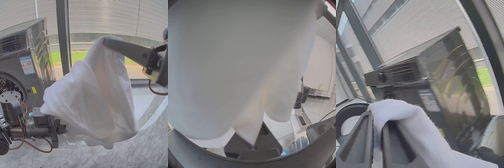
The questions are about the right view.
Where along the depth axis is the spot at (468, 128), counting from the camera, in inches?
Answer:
I'd say 28.0 in.
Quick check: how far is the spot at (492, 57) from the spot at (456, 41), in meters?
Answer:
Around 0.219 m.
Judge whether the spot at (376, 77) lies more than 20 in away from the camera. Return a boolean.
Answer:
true
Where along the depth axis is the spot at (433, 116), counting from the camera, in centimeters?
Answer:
Maybe 59.8 cm.
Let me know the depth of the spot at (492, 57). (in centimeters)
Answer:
The spot at (492, 57) sits about 67.3 cm away.
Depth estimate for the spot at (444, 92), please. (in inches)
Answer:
I'd say 22.7 in.
